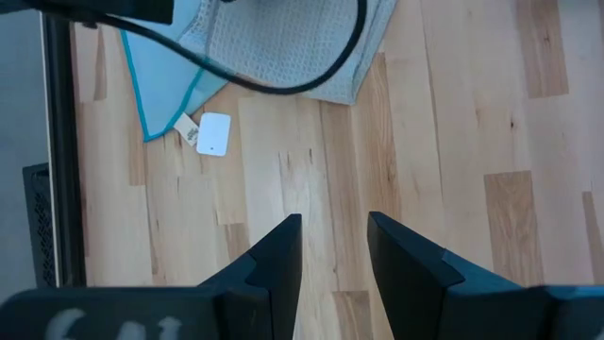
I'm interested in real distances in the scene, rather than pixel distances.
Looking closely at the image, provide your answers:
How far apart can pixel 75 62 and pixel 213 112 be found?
213 mm

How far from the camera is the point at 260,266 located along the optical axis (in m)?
0.067

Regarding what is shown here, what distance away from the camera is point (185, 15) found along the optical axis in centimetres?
37.9

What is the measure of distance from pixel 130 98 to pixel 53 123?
104 mm

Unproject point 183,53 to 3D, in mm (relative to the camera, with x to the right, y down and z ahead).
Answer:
(-151, -149, 377)

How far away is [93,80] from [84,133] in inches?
2.79

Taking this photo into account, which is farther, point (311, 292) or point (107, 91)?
point (107, 91)

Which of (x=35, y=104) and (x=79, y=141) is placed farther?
(x=35, y=104)

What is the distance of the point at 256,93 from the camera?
36.2 cm

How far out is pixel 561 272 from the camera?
12.03 inches

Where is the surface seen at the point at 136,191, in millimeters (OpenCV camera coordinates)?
(-213, 23, 384)

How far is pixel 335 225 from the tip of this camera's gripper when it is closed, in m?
0.238

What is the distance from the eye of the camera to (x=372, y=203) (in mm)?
337

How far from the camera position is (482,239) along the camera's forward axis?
0.318m

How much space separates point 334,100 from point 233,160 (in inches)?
5.39

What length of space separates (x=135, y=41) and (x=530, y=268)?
0.529 metres

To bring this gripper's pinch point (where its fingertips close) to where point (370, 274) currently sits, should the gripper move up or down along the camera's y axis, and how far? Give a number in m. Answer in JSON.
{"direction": "down", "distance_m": 0.092}

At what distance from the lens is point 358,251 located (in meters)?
0.339

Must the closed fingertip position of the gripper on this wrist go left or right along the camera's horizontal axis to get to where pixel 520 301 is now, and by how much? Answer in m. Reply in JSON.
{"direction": "right", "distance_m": 0.018}

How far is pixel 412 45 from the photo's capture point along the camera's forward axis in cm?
33.4

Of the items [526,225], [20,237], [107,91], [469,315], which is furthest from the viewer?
[20,237]

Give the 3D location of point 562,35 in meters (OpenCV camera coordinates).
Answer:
(0.264, -0.141, 0.311)

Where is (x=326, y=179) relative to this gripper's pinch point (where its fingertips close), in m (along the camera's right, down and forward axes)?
(0.014, -0.012, 0.237)

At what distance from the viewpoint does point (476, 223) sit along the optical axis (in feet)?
1.049

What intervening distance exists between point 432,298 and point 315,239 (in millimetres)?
289

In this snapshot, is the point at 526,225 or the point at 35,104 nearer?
the point at 526,225

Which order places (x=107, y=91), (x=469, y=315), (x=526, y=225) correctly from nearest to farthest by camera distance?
(x=469, y=315) < (x=526, y=225) < (x=107, y=91)
